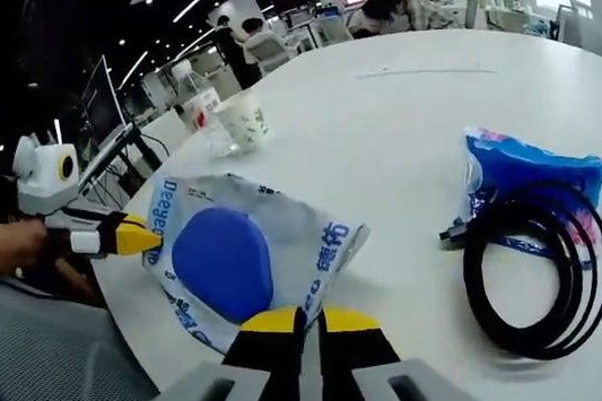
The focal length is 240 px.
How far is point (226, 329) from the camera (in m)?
0.15
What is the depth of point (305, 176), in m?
0.25
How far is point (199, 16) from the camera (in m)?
3.94
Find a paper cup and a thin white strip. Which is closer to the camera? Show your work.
Paper cup: at (240, 113), depth ≈ 30.8 cm
Thin white strip: at (144, 55), depth ≈ 390.5 cm
Compare the depths: 30.8 < 390.5
Closer to the camera: paper cup
